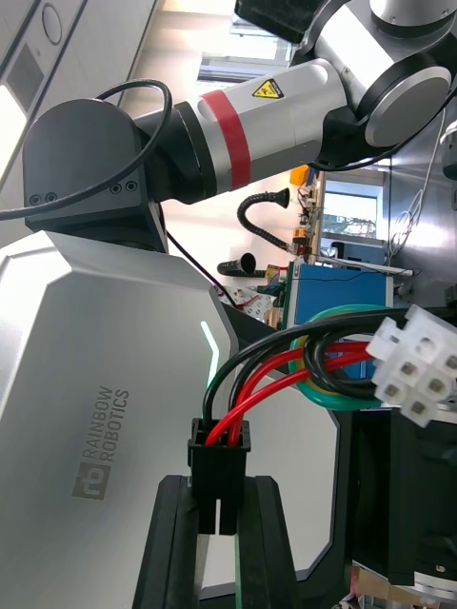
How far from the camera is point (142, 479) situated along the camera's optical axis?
201 millimetres

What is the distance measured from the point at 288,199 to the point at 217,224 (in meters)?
0.798

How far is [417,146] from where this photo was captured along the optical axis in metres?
2.818

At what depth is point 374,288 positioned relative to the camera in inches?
103.77

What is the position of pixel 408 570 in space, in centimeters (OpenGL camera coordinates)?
(14.2, -20.2, -28.2)

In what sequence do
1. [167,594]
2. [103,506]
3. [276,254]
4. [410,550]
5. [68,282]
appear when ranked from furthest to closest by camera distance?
[276,254]
[410,550]
[68,282]
[103,506]
[167,594]

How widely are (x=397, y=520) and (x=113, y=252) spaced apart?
297 millimetres

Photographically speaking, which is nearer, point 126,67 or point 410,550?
point 410,550

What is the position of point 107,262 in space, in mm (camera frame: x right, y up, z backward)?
(-74, 28, -239)

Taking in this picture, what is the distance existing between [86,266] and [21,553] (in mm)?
149

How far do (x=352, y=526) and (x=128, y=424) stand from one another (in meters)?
0.206

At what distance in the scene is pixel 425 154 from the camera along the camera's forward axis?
2654mm

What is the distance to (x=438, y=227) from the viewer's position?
2.317 metres

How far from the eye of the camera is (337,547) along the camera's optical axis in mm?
248

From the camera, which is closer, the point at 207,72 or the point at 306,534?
the point at 306,534

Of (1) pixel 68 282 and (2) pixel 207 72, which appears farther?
(2) pixel 207 72

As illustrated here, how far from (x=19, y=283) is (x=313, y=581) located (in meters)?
0.262

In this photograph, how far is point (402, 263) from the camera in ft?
9.315

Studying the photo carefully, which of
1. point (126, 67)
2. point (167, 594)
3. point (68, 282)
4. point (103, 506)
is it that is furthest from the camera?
point (126, 67)

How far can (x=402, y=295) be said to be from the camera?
274.0 centimetres

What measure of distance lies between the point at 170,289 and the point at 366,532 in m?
0.255

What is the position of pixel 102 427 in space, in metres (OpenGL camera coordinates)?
(-0.065, -0.066, -0.201)

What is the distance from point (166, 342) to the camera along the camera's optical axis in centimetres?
22.5
